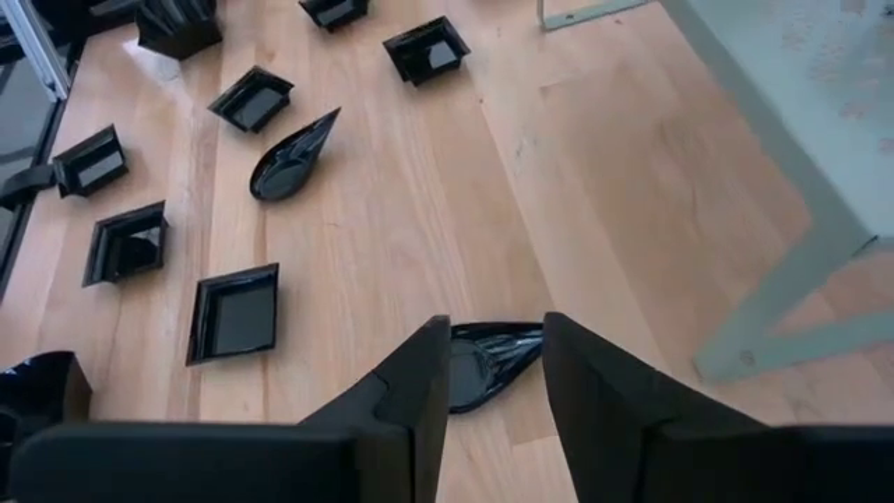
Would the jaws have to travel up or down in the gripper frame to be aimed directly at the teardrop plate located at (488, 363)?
Down.
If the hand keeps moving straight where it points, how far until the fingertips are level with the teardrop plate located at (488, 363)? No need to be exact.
0.12 m.
